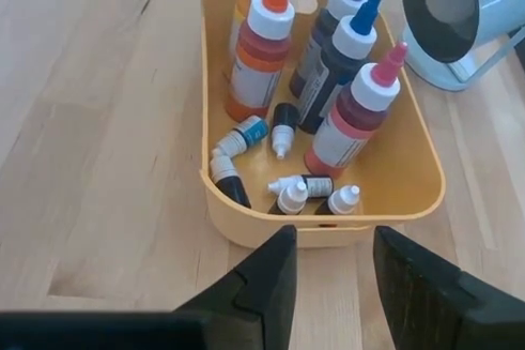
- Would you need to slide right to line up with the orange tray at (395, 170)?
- yes
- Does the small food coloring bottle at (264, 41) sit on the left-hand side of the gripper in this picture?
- yes
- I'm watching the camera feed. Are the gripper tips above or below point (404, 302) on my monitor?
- above
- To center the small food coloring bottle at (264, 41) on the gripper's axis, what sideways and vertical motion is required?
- left 3.4 cm, up 6.8 cm
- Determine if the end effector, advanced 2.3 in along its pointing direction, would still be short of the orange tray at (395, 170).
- yes
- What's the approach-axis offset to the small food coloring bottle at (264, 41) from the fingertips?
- about 13.9 cm
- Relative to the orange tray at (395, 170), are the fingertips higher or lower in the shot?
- lower
